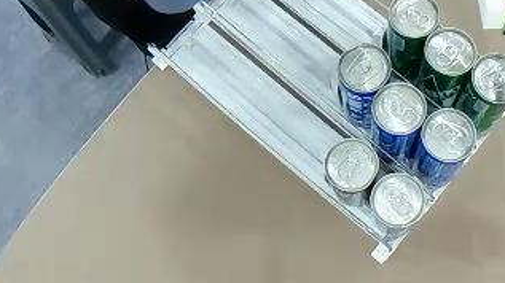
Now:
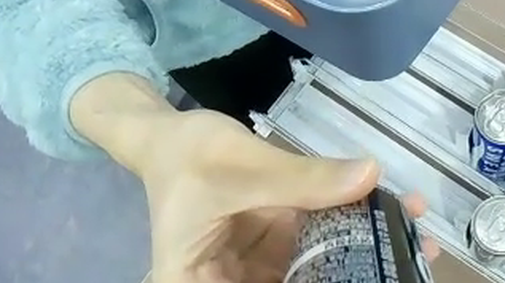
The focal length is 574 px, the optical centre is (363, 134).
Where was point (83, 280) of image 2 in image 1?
[5, 202]
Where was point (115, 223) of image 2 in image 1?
[39, 147]
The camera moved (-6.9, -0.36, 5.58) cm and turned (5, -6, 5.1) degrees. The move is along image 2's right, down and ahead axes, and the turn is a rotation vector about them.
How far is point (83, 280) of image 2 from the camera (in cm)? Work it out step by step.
In image 1: (5, 202)
Lens distortion: too large to triangulate
Depth by eye ≈ 155.1 cm
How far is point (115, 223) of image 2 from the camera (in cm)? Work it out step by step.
In image 1: (39, 147)
Lens distortion: too large to triangulate
Depth by eye ≈ 160.2 cm
